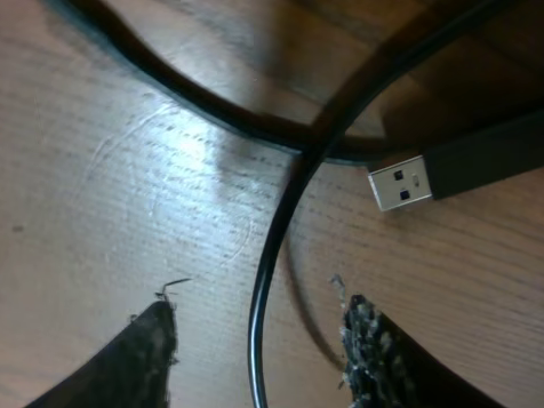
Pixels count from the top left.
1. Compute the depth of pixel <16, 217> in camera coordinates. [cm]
13
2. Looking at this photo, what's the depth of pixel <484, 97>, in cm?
9
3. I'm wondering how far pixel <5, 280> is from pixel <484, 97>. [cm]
19
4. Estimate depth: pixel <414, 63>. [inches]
3
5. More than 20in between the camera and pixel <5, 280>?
no
